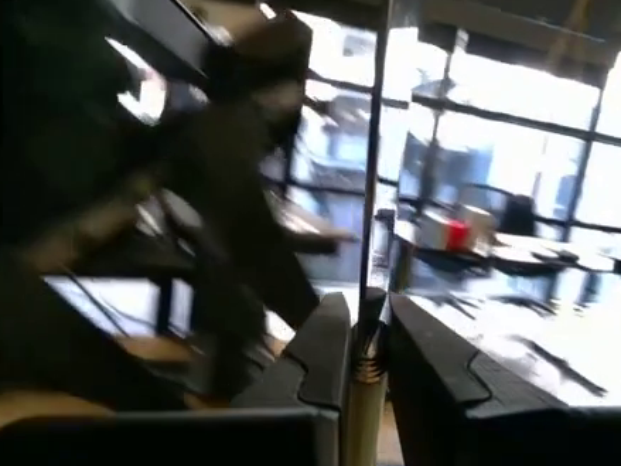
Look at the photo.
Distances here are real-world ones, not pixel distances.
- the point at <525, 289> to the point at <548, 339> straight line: 0.6 metres
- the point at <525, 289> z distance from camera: 4.0 metres
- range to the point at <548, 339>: 3.5 metres
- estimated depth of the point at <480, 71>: 3.7 metres
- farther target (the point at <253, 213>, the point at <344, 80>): the point at <344, 80>
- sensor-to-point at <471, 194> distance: 3.9 metres
